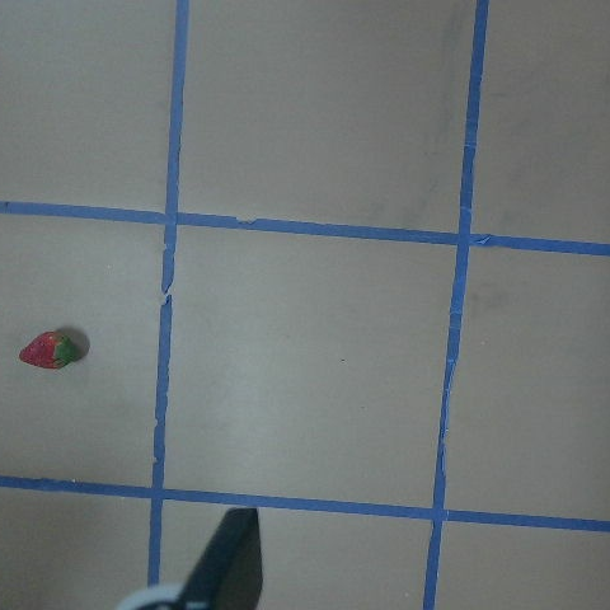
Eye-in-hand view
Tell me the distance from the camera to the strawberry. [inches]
It's about 18.5 inches away.

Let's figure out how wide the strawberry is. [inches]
Close to 1.1 inches.

